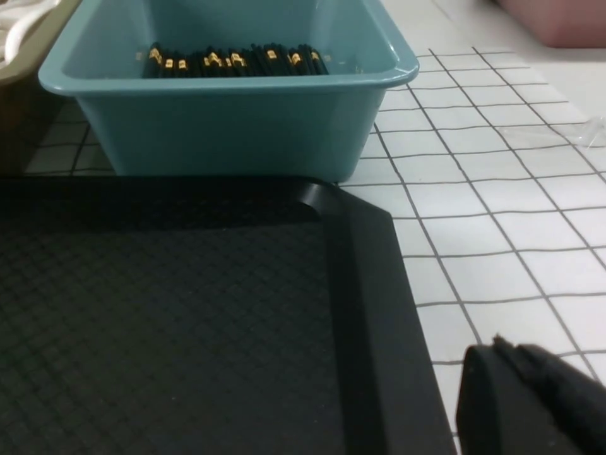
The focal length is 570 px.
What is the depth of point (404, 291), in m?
0.289
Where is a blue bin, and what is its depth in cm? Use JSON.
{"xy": [219, 127], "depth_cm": 36.3}
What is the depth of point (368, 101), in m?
0.354
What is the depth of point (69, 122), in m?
0.476
